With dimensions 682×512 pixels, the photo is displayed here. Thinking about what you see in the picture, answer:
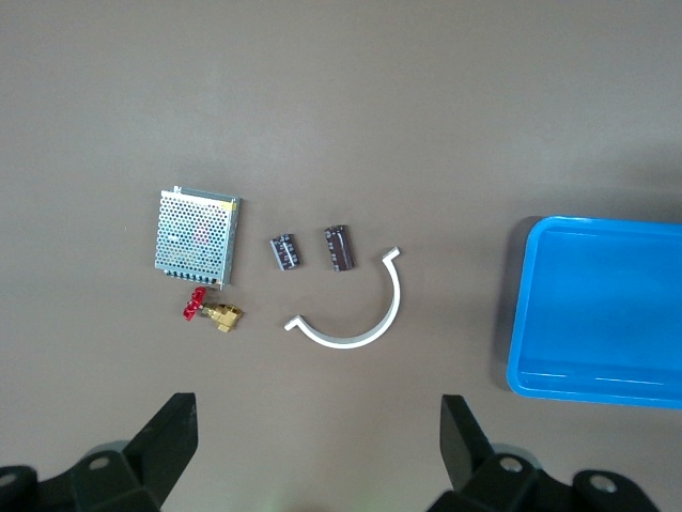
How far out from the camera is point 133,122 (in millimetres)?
584

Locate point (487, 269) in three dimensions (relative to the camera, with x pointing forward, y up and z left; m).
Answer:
(0.597, -0.020, -0.213)

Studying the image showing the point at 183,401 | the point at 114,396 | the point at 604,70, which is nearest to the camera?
the point at 183,401

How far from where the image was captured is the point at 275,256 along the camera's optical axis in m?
0.606

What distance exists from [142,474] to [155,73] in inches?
23.25

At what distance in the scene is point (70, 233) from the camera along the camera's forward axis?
61.5cm

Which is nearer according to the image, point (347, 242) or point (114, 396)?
point (347, 242)

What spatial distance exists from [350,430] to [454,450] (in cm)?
56.2

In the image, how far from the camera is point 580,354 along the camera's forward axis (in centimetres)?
61.0

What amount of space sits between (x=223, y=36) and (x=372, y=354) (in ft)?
1.623

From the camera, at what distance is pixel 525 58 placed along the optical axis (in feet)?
1.795

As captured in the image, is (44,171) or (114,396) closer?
(44,171)

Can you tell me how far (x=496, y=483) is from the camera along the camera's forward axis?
9.7cm

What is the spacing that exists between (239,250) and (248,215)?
54 mm

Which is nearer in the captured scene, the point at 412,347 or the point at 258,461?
the point at 412,347

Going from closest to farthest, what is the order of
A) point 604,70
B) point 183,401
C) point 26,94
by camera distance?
point 183,401 → point 604,70 → point 26,94

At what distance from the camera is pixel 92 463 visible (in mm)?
103

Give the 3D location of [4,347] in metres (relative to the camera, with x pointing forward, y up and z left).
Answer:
(0.650, -0.145, 0.530)

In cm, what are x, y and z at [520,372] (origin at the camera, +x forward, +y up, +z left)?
(61.0, -17.4, -26.7)

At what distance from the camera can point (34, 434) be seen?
674 mm

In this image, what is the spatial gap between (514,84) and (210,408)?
65.4 cm

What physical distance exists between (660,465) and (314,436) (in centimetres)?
54.2

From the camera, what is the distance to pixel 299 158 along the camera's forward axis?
0.583m
